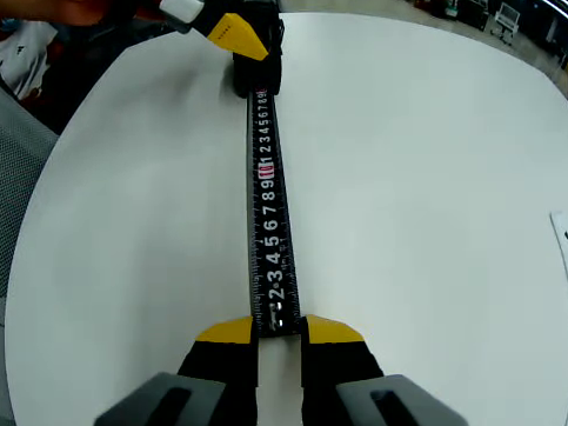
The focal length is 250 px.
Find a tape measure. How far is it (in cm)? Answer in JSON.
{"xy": [275, 310], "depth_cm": 11.1}
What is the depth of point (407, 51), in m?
0.288
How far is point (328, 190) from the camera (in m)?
0.168
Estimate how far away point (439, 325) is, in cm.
11.7
